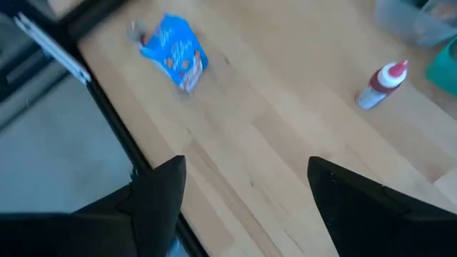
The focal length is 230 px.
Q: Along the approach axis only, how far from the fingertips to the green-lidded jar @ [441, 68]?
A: 246 mm.
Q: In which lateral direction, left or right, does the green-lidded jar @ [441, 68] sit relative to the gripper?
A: Right.
